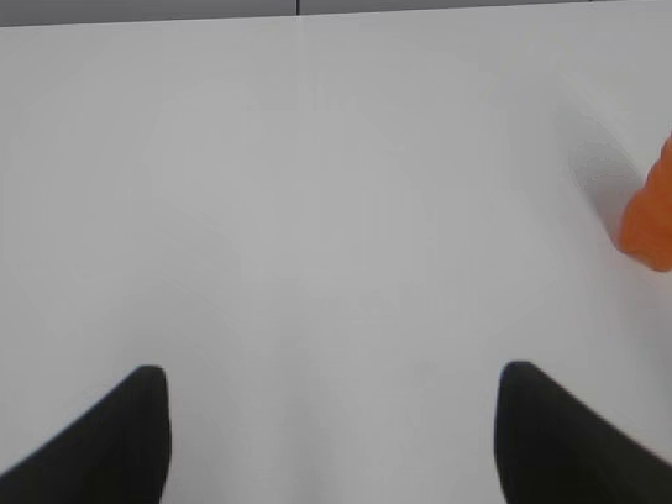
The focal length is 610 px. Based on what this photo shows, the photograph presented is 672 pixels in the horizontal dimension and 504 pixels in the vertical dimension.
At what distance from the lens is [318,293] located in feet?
1.436

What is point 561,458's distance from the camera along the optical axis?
94 millimetres

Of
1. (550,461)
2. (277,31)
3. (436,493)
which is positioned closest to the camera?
(550,461)

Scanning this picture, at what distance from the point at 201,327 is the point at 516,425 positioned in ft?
1.082

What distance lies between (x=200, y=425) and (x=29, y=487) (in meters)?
0.305

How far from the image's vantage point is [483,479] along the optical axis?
35.5 centimetres

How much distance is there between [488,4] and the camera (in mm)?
825

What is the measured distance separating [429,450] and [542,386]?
0.275m

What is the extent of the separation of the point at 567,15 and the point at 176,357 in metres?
0.594

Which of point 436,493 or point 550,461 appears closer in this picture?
point 550,461

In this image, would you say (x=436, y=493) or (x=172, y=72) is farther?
(x=172, y=72)

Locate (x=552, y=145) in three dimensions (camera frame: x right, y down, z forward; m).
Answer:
(0.196, -0.097, 0.555)

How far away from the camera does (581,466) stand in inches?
3.46

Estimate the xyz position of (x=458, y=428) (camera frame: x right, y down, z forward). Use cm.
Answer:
(7.4, 10.6, 37.5)

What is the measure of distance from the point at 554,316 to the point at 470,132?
0.206 metres

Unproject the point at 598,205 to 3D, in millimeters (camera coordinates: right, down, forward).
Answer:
(215, -38, 505)

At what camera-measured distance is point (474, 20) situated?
0.698 m

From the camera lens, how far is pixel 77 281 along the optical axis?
438 millimetres

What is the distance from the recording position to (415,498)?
0.347 metres

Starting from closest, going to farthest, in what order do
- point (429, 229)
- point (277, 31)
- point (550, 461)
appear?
point (550, 461) < point (429, 229) < point (277, 31)

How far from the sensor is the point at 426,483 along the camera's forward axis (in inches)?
13.89

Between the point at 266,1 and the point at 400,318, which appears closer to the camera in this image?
the point at 400,318

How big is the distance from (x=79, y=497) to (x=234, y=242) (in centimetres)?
39.1
